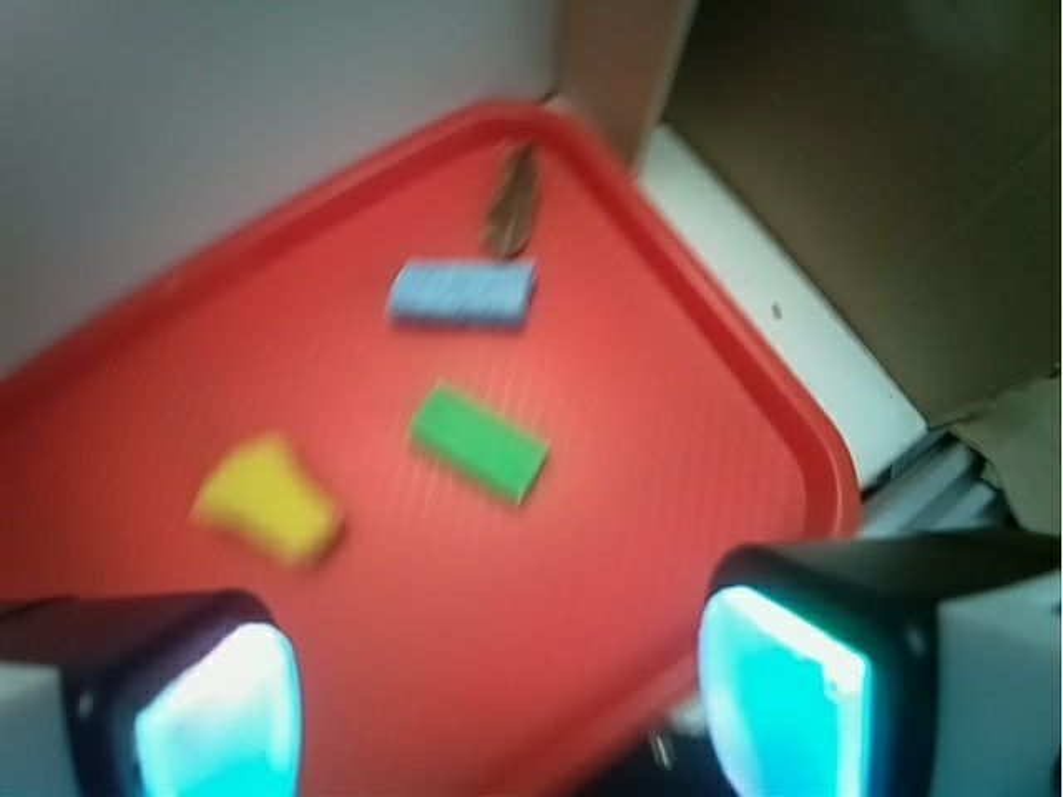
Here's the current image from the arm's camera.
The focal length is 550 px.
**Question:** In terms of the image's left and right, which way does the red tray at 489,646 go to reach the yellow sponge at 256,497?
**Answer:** Left

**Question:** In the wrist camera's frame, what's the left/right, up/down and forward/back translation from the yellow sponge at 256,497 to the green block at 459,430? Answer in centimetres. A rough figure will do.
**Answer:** Right 10 centimeters, up 3 centimeters, forward 1 centimeter

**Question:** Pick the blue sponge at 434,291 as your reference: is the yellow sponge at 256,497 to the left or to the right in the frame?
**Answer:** Left

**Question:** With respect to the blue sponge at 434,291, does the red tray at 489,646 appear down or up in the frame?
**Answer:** Down

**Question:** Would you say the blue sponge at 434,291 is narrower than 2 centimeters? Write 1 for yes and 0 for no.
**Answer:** 0

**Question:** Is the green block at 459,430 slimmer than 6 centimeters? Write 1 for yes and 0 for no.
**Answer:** 1

